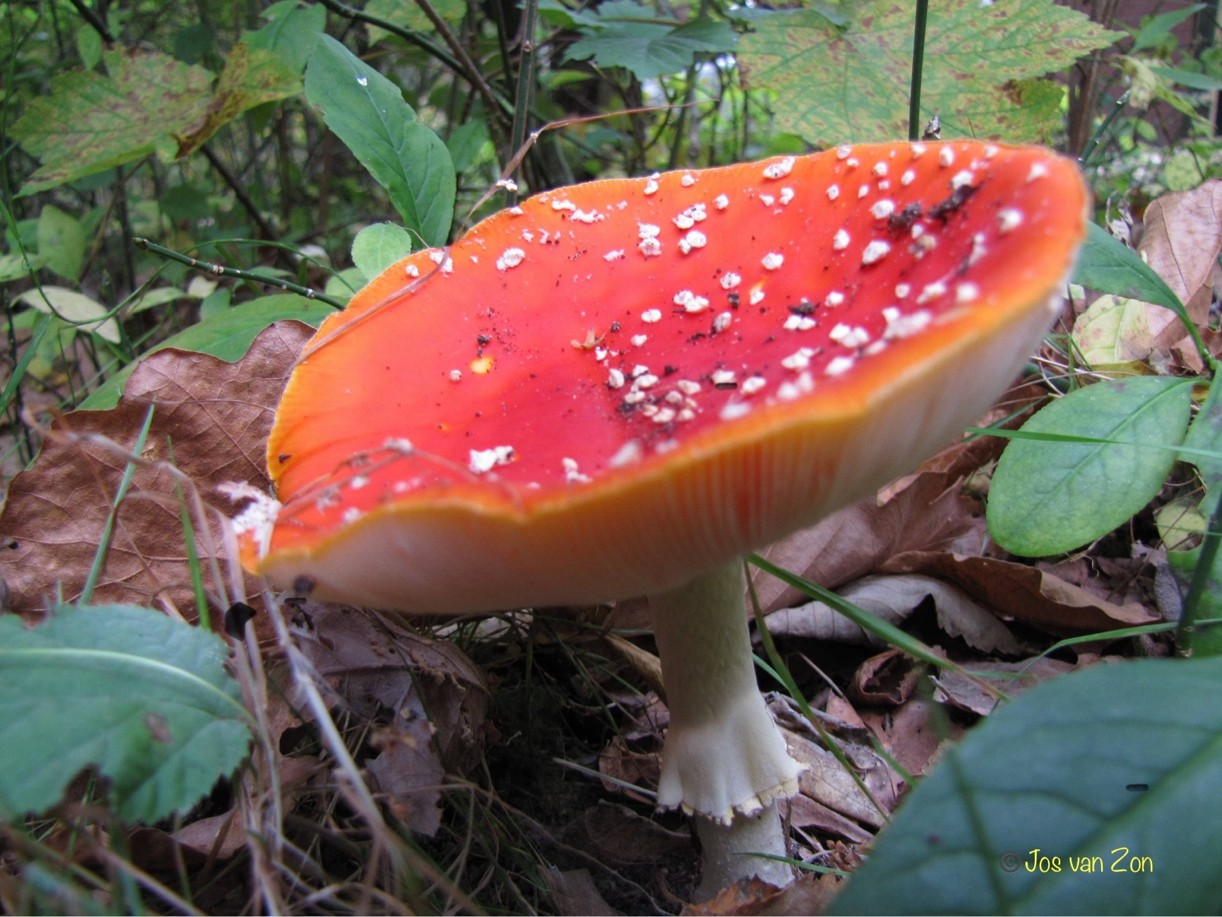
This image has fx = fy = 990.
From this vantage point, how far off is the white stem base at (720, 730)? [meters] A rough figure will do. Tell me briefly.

0.17m from the camera.

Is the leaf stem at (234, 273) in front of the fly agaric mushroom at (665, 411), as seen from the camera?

nope

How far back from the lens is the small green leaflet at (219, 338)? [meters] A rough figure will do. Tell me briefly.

Approximately 0.22m.

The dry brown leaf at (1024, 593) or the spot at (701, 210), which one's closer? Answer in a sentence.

The spot at (701, 210) is the nearer one.

